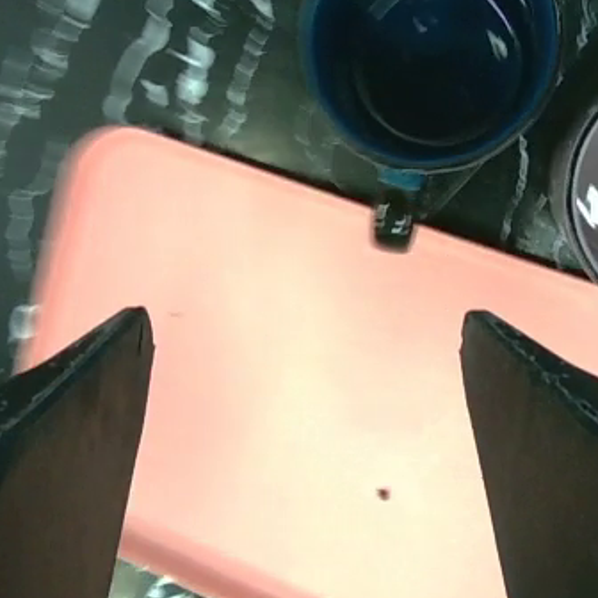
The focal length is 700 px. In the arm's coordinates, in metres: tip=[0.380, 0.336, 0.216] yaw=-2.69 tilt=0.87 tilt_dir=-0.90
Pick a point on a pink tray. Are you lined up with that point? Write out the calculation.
Pink tray: pixel (308, 492)
Going straight down, the gripper lands at: (408, 262)
Offset right in the image ≈ -0.051 m
Offset up in the image ≈ -0.117 m
Image right, in the arm's axes = (cos(yaw), sin(yaw)) = (cos(-2.69), sin(-2.69)) = (-0.900, -0.436)
Image up, in the arm's axes = (-sin(yaw), cos(yaw)) = (0.436, -0.900)
Move = offset right · image right + offset up · image up = -0.051 · (-0.900, -0.436) + (-0.117) · (0.436, -0.900) = (-0.005, 0.128) m
Goal = tip + move = (0.380, 0.336) + (-0.005, 0.128) = (0.375, 0.464) m
Length of the move = √((-0.005)² + 0.128²) = 0.128 m
Lined up (within 0.02 m)? 0.128 ≥ 0.02, so no
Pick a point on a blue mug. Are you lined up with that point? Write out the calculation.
Blue mug: pixel (431, 20)
Going straight down, the gripper lands at: (408, 262)
Offset right in the image ≈ 0.013 m
Offset up in the image ≈ 0.108 m
Image right, in the arm's axes = (cos(yaw), sin(yaw)) = (cos(-2.69), sin(-2.69)) = (-0.900, -0.436)
Image up, in the arm's axes = (-sin(yaw), cos(yaw)) = (0.436, -0.900)
Move = offset right · image right + offset up · image up = 0.013 · (-0.900, -0.436) + 0.108 · (0.436, -0.900) = (0.035, -0.103) m
Goal = tip + move = (0.380, 0.336) + (0.035, -0.103) = (0.415, 0.233) m
Length of the move = √(0.035² + (-0.103)²) = 0.109 m
Lined up (within 0.02 m)? 0.109 ≥ 0.02, so no
